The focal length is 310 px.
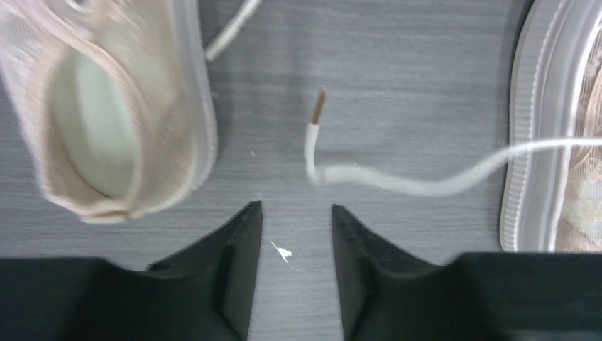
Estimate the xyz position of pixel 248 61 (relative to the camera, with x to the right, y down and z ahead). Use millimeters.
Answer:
(-33, -69, 191)

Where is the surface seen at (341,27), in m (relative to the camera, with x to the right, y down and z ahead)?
(0.025, -0.090, 0.191)

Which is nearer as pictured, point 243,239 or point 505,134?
point 243,239

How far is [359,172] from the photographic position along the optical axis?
8.85 inches

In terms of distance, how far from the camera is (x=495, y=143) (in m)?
0.23

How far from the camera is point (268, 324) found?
260 millimetres

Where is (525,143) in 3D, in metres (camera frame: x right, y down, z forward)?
(0.160, -0.020, 0.216)

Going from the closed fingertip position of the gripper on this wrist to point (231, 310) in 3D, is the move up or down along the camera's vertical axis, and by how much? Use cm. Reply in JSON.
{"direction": "down", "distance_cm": 1.8}

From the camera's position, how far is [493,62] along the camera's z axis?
210mm

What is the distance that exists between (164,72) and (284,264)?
0.17m

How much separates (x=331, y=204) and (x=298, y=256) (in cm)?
5.0

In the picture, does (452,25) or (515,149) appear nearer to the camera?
(452,25)

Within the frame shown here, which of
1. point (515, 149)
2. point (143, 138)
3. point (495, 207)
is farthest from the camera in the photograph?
point (495, 207)

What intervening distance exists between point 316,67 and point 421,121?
0.09m

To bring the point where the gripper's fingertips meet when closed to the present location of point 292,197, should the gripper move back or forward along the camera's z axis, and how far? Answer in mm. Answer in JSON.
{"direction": "forward", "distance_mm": 75}

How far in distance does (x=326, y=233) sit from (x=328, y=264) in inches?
1.13

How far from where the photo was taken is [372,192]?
0.758ft

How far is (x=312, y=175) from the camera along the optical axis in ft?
0.72

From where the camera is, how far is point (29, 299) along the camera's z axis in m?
0.03

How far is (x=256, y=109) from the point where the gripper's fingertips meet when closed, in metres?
0.08

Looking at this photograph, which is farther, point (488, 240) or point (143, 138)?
point (488, 240)

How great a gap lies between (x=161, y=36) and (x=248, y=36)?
6.4cm

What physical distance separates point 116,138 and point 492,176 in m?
0.26

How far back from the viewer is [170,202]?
159mm

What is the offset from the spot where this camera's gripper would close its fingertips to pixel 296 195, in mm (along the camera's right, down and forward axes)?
(0, -1, 75)

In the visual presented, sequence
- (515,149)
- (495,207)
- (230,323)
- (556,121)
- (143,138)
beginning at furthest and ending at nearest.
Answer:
(495,207) → (515,149) → (556,121) → (143,138) → (230,323)

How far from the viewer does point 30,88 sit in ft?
0.39
